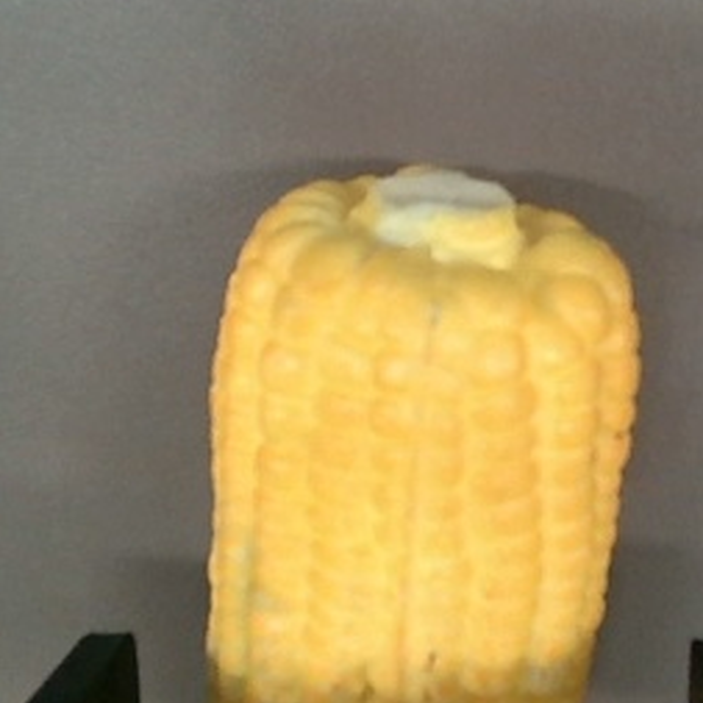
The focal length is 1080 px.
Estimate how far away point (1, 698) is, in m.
0.18
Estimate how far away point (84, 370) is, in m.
0.16
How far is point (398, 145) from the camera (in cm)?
14.6
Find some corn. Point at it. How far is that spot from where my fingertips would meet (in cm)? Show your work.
Where the fingertips would meet: at (422, 676), depth ≈ 16.4 cm
Corn: at (426, 365), depth ≈ 11.2 cm
Ahead = object depth − fingertip depth = 11.2 − 16.4 = -5.2 cm
Right of the fingertips ≈ 0.4 cm
Down from the fingertips ≈ -5.1 cm
Distance = √(ahead² + right² + down²) = √((-5.2)² + 0.4² + (-5.1)²) = 7.3 cm
